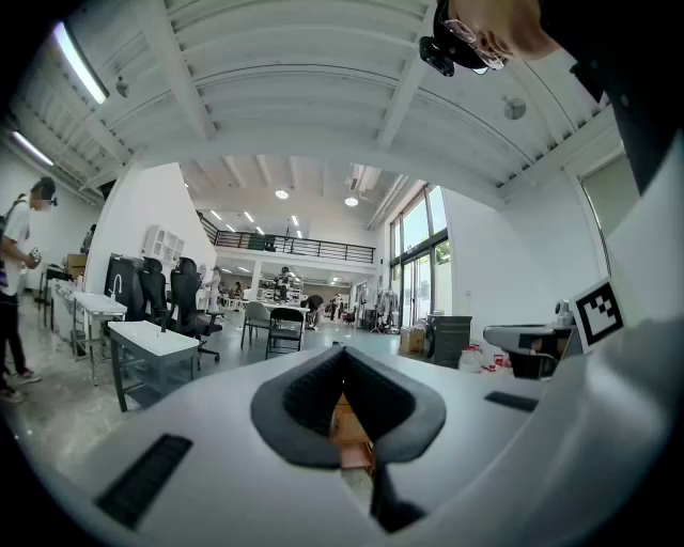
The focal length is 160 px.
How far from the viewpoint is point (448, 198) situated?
2.83m

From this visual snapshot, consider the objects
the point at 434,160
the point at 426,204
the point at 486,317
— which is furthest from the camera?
the point at 426,204

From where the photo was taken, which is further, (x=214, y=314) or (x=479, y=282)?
(x=479, y=282)

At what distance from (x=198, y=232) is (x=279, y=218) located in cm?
320.8

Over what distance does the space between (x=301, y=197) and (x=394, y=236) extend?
411.6 centimetres

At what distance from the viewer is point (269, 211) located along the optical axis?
6.01 metres

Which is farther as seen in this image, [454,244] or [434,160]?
[454,244]

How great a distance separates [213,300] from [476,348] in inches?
238.15

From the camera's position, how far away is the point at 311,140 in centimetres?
126.0

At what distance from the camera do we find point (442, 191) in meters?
2.97

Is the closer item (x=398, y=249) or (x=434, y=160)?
(x=434, y=160)

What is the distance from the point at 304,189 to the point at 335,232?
2286 mm

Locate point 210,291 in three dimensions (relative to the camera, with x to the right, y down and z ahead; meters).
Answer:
(-4.126, 0.651, 4.251)

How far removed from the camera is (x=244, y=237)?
19.712 ft

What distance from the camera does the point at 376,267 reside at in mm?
6246

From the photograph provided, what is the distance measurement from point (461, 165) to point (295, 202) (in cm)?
597.7

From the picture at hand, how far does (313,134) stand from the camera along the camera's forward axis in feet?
4.14

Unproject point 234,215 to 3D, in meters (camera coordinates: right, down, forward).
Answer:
(-4.548, -2.370, 5.979)

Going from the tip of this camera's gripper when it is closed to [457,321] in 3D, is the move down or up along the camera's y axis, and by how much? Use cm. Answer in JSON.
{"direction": "down", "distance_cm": 58.2}

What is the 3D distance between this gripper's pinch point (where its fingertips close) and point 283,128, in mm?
1912

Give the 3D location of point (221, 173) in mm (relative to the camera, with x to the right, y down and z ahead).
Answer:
(-4815, -3927, 5056)

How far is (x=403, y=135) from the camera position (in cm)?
125.8

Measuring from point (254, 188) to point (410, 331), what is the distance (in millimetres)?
7549

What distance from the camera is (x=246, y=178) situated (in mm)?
5653

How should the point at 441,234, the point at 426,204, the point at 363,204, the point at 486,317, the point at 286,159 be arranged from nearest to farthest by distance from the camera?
the point at 486,317 < the point at 441,234 < the point at 426,204 < the point at 286,159 < the point at 363,204

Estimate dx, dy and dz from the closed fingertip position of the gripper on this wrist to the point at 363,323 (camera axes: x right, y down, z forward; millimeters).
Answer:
(828, 1879, 5603)

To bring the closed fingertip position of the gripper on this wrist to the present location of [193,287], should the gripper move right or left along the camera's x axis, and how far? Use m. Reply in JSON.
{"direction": "left", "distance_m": 1.471}
